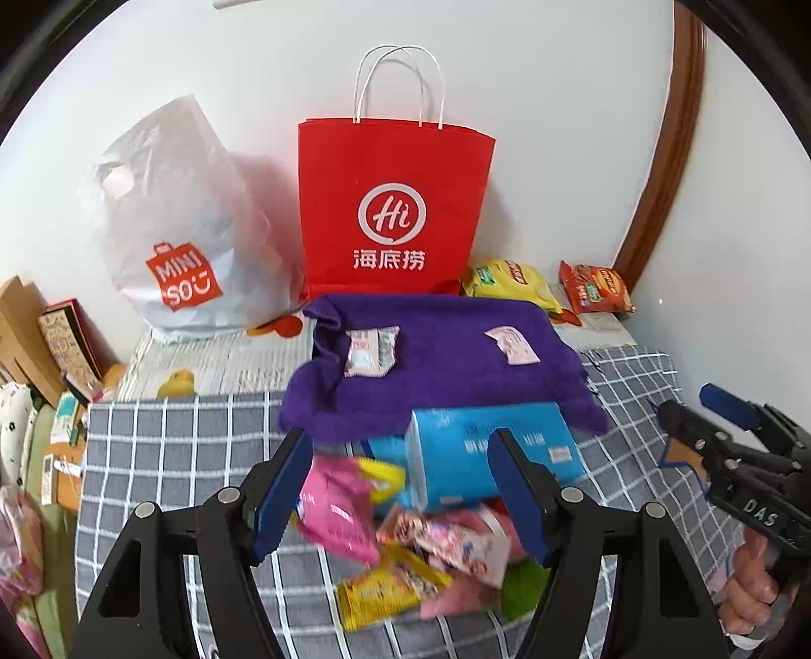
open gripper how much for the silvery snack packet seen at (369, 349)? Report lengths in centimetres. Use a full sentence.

The true width of the silvery snack packet seen at (369, 349) is 5.6 cm.

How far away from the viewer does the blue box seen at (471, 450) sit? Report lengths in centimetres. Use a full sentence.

Seen from the camera, the blue box seen at (471, 450) lies at a depth of 24.6 cm.

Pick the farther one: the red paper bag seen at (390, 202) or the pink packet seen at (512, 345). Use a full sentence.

Of the red paper bag seen at (390, 202) and the pink packet seen at (512, 345), the one farther from the camera is the pink packet.

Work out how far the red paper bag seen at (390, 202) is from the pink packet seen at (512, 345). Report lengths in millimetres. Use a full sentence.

The vector from the red paper bag seen at (390, 202) to the pink packet seen at (512, 345) has a length of 246 mm.

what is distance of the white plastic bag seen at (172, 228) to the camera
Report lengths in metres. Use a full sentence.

In camera coordinates, the white plastic bag seen at (172, 228) has a depth of 0.253 m.

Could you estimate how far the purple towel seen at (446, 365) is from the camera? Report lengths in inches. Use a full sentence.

The distance from the camera to the purple towel seen at (446, 365) is 15.4 in.

